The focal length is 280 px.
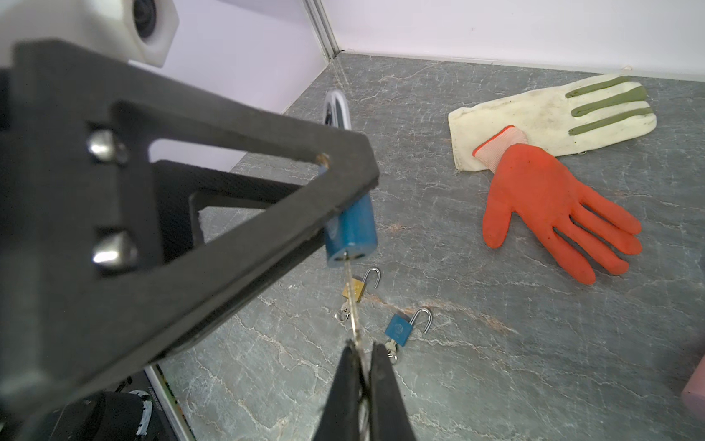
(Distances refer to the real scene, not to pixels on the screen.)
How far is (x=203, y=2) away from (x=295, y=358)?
2.042ft

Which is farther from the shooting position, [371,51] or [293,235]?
[371,51]

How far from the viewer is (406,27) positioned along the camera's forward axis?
0.593 metres

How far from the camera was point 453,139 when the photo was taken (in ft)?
1.449

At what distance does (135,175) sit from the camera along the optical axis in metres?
0.065

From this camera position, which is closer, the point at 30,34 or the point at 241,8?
the point at 30,34

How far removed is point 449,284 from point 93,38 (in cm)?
34.7

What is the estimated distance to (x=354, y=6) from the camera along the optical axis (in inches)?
25.02

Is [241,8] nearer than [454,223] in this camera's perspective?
No

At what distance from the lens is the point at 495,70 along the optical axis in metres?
0.495

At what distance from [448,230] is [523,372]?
0.163 m

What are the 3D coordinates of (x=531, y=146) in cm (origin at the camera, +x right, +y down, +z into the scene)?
(24.1, -9.4, 36.4)

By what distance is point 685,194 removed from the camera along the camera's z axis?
0.296 meters

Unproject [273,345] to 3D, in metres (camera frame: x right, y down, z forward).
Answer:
(-0.103, 0.153, 0.388)

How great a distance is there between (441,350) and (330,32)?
756 millimetres

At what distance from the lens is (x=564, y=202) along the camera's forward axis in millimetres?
314

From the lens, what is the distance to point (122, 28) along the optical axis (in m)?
0.098

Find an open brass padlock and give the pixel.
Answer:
(358,287)
